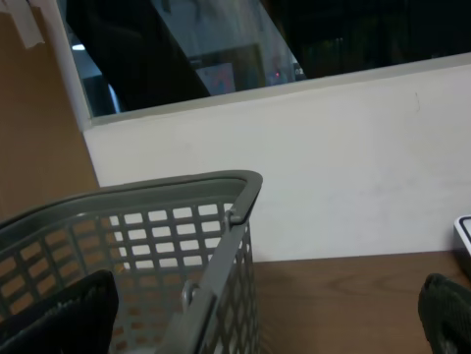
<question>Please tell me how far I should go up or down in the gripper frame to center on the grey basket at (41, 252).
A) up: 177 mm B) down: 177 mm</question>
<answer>B</answer>
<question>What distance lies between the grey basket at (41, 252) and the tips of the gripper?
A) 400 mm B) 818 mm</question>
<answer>A</answer>
